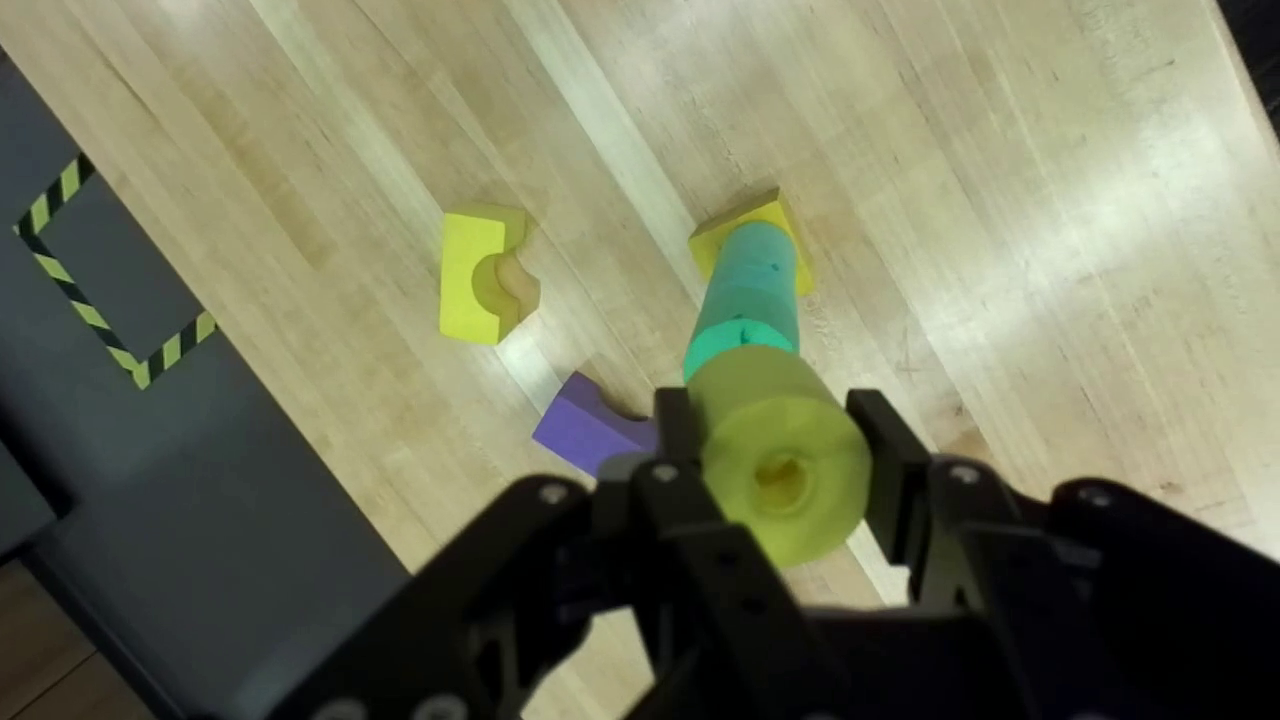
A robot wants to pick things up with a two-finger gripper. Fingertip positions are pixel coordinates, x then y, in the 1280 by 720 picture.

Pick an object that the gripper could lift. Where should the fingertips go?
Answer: [[432, 274], [543, 257]]

